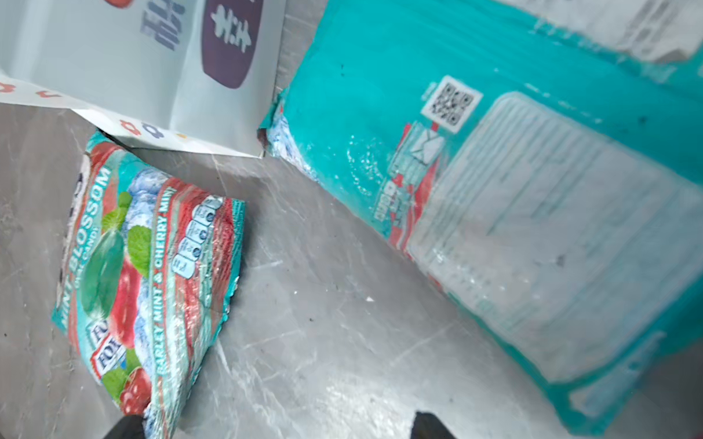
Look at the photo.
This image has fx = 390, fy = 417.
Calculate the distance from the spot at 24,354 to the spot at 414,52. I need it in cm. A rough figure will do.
37 centimeters
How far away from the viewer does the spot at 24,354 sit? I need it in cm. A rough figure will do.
29 centimeters
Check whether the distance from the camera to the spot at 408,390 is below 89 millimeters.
No
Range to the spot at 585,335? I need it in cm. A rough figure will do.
11 centimeters
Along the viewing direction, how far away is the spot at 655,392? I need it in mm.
133 millimeters
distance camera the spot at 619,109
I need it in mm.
109 millimeters
